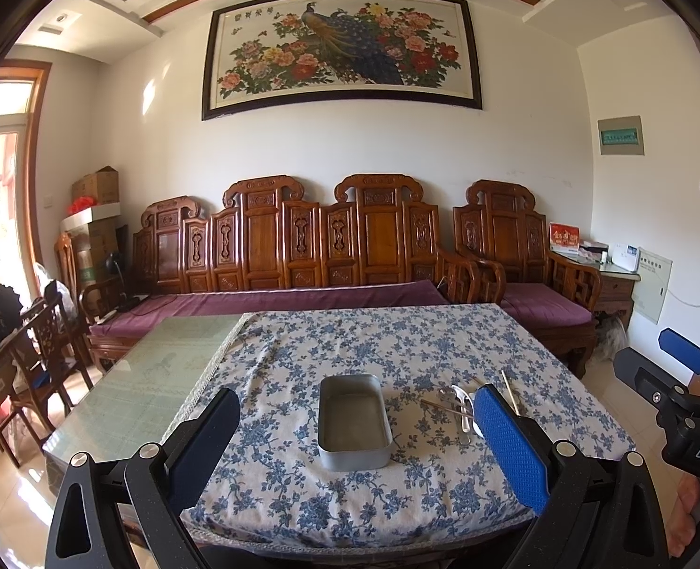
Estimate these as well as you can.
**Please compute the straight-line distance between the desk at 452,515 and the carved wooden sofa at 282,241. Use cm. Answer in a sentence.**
The distance from the desk at 452,515 to the carved wooden sofa at 282,241 is 159.3 centimeters.

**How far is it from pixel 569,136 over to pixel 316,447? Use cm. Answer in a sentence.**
A string stretched from pixel 569,136 to pixel 316,447 would measure 245.4 centimeters.

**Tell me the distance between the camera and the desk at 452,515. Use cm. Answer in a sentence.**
The range from the camera to the desk at 452,515 is 30.3 centimeters.

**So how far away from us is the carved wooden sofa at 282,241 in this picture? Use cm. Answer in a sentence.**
Along the camera's viewing axis, the carved wooden sofa at 282,241 is 167.8 centimeters out.

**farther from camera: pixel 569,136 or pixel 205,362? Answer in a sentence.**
Seen from the camera, of pixel 569,136 and pixel 205,362 the further one is pixel 569,136.

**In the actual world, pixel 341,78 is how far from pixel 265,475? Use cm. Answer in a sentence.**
Measured in 3D, the distance from pixel 341,78 to pixel 265,475 is 192.2 centimeters.

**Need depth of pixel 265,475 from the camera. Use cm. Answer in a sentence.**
Looking through the camera, pixel 265,475 is about 39.0 centimeters away.

